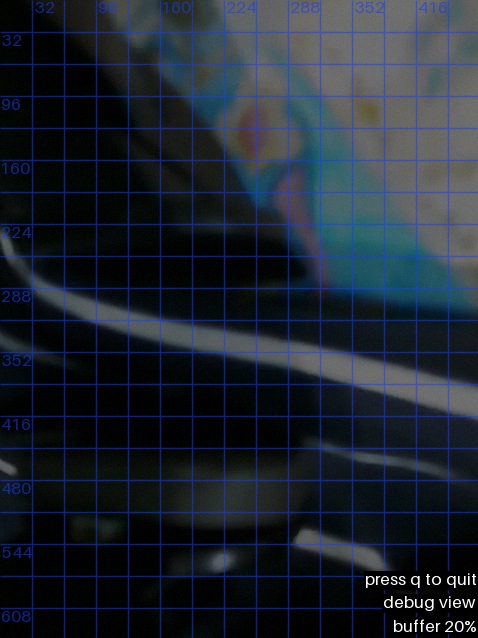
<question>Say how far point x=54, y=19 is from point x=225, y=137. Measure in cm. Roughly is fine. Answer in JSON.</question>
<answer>{"value_cm": 4}</answer>
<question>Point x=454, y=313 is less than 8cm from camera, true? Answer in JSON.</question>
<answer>{"value": false}</answer>
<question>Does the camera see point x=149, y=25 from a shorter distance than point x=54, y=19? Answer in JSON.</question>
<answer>{"value": false}</answer>
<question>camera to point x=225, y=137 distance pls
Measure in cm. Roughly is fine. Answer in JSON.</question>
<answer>{"value_cm": 10}</answer>
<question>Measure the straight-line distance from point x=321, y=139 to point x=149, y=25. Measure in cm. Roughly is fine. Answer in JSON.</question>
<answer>{"value_cm": 3}</answer>
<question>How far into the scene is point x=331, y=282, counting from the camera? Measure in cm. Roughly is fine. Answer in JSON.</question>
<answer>{"value_cm": 10}</answer>
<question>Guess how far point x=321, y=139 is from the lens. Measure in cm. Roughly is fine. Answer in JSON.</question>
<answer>{"value_cm": 10}</answer>
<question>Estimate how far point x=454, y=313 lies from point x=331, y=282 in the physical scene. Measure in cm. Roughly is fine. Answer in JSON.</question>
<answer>{"value_cm": 2}</answer>
